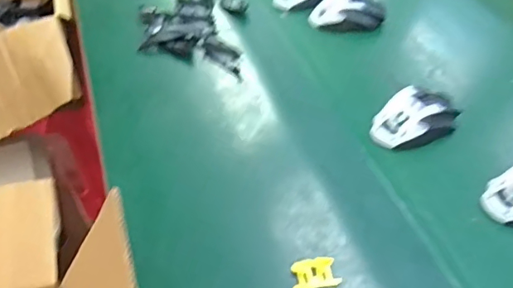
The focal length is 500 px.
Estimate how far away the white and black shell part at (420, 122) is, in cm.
60.5
